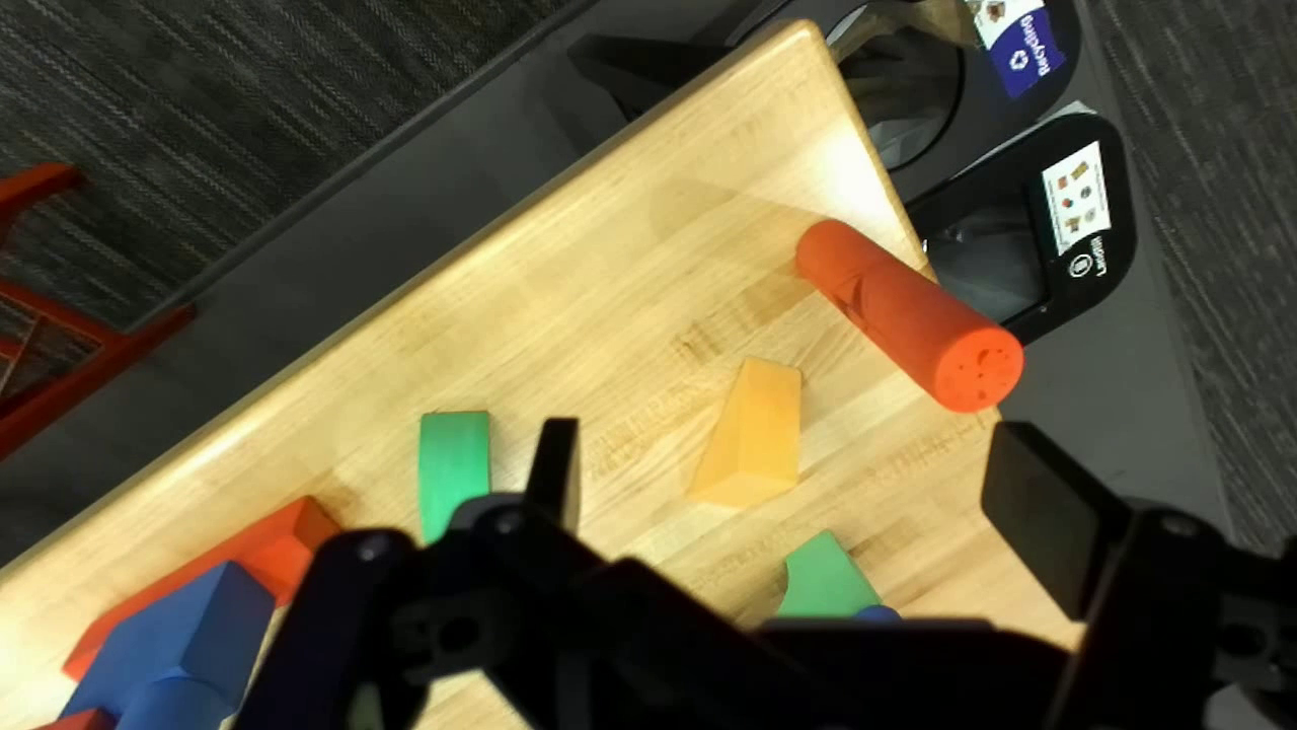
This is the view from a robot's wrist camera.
A grasp on the red cylinder requires a jaw opening of about 0.035 m.
